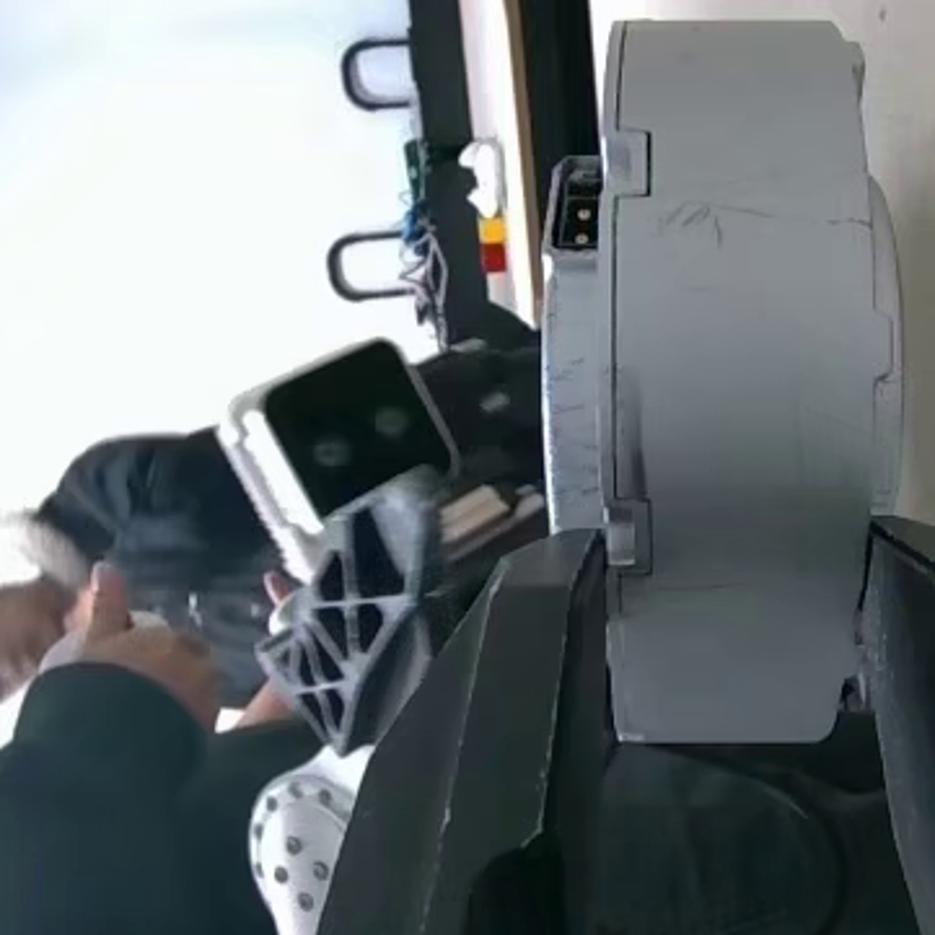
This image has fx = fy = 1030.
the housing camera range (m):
0.094
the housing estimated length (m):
0.080
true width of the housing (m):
0.034
